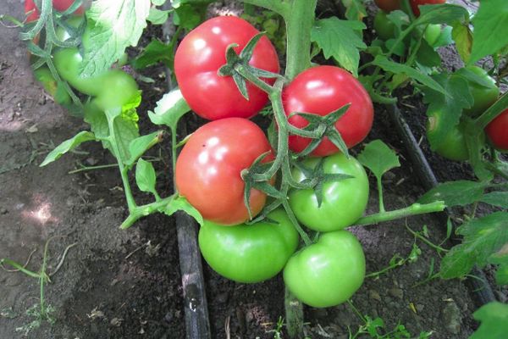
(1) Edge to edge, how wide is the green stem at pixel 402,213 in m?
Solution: 0.006 m
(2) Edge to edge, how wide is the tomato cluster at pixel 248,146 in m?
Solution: 0.141 m
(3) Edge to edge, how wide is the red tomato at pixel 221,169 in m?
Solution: 0.071 m
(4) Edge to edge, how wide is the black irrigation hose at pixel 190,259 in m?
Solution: 0.017 m
